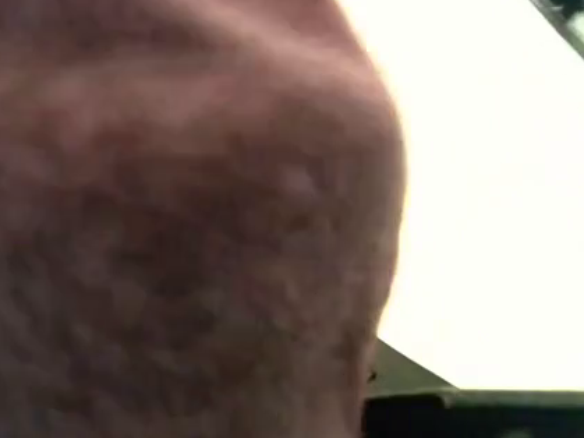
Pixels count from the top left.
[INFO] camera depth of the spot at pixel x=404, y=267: 0.28 m
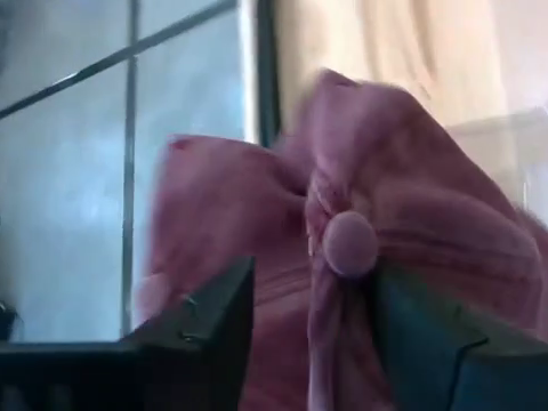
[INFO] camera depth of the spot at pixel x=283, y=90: 0.36 m
